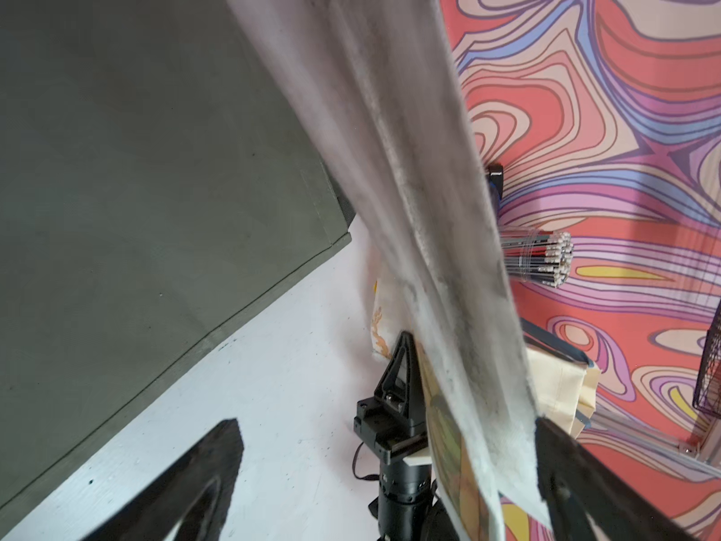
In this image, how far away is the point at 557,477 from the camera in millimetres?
78

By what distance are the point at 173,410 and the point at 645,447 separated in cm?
101.7

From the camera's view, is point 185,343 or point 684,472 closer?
point 185,343

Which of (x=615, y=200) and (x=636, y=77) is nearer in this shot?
(x=636, y=77)

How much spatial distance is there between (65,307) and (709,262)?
772 millimetres

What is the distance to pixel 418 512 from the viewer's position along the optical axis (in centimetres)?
30.5

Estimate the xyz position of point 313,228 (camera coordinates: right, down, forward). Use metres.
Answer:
(-0.045, -0.039, 0.301)

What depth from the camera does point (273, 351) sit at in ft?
1.112

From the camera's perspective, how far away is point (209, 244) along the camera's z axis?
0.247 meters

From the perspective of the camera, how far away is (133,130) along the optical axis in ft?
0.673

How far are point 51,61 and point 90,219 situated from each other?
81mm

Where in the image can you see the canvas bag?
(417,188)

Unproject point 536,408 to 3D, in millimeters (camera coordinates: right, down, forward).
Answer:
(75, 55, 123)

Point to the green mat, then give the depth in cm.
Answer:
(112, 211), 20.5 cm

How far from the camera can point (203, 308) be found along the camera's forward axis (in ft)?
0.827

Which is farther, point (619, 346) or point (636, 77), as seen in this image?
point (619, 346)

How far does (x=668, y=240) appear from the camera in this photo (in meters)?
0.457

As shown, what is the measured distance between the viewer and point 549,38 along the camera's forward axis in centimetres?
39.9

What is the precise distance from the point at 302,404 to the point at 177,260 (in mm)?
226
